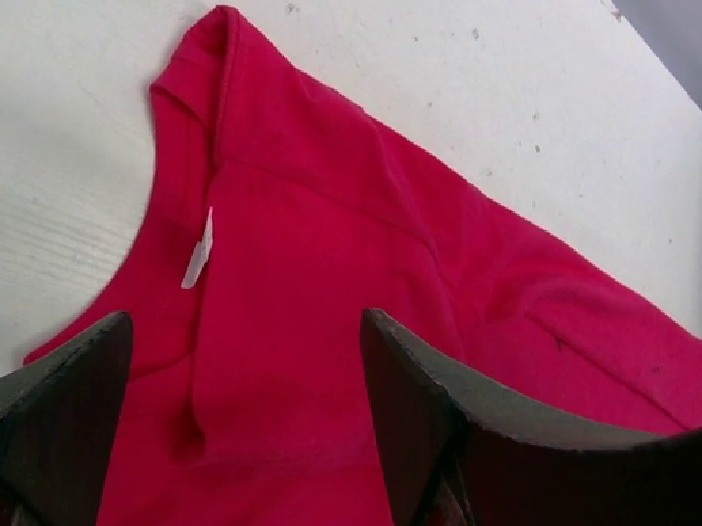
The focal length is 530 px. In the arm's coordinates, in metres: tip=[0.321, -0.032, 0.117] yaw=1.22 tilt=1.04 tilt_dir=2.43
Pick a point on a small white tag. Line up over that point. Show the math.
Small white tag: at (202, 250)
Spot straight below the gripper: (133, 303)
Gap right in the picture ≈ 0.033 m
Gap up in the picture ≈ 0.025 m
Picture right, in the arm's axes = (cos(yaw), sin(yaw)) = (cos(1.22), sin(1.22)) = (0.344, 0.939)
Picture up, in the arm's axes = (-sin(yaw), cos(yaw)) = (-0.939, 0.344)
Move = gap right * picture right + gap up * picture up = 0.033 * (0.344, 0.939) + 0.025 * (-0.939, 0.344) = (-0.012, 0.040) m
New position = tip + move = (0.321, -0.032) + (-0.012, 0.040) = (0.309, 0.008) m
Distance to move = sqrt((-0.012)^2 + 0.040^2) = 0.042 m
Lined up to begin with (within 0.02 m)? 0.042 >= 0.02, so no
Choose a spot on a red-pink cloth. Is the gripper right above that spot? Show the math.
Red-pink cloth: at (245, 449)
Spot straight below the gripper: (133, 303)
Gap right in the picture ≈ 0.058 m
Gap up in the picture ≈ -0.074 m
Picture right, in the arm's axes = (cos(yaw), sin(yaw)) = (cos(1.22), sin(1.22)) = (0.344, 0.939)
Picture up, in the arm's axes = (-sin(yaw), cos(yaw)) = (-0.939, 0.344)
Move = gap right * picture right + gap up * picture up = 0.058 * (0.344, 0.939) + (-0.074) * (-0.939, 0.344) = (0.089, 0.029) m
New position = tip + move = (0.321, -0.032) + (0.089, 0.029) = (0.410, -0.003) m
Distance to move = sqrt(0.089^2 + 0.029^2) = 0.094 m
Lined up (within 0.02 m)? 0.094 >= 0.02, so no
